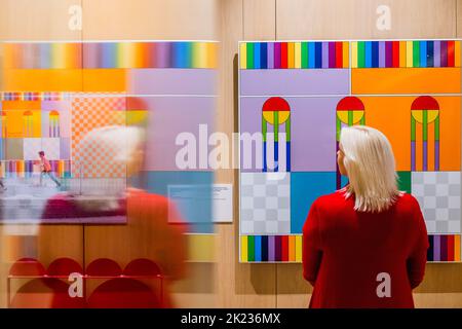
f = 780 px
For my lab report, what is the width of the woman with blonde hair at (364, 232)?
0.47 meters.
